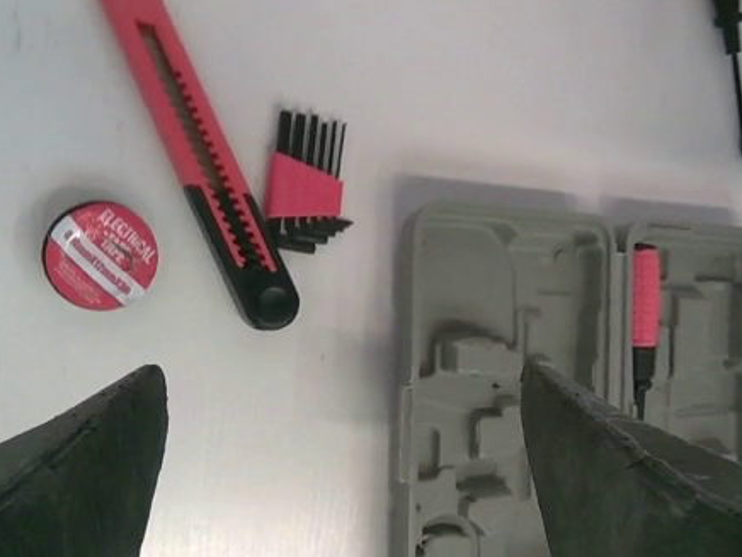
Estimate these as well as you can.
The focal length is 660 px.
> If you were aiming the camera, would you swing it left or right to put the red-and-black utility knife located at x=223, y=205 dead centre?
Left.
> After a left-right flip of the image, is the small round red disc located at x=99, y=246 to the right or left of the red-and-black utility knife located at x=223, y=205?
Right.
